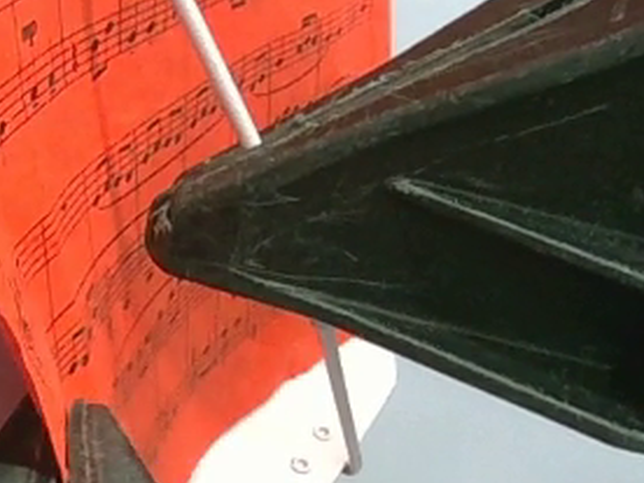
Input: Distance from camera to the surface at column 120, row 110 minus distance to the surface at column 45, row 68: what is it (centimetres)? Reply in plain English.
Output: The surface at column 120, row 110 sits 2.5 cm further back.
Input: Find the distance between the surface at column 584, row 283 and the camera. Measure in centimetres. Reply in plain English.
Output: Maybe 15.7 cm.
Input: How far from the camera would you say the surface at column 218, row 248 is (centimetres)? Reply in plain English.
Output: Approximately 15.2 cm.
Input: Judging from the image, how far is the surface at column 353, row 180 from the surface at column 584, row 283 (centimetres)? Reply in plain English.
Output: Just about 3.7 cm.
Input: Camera-to-surface at column 353, row 180 range (centimetres)? Reply in plain English.
Output: That's 14.9 cm.
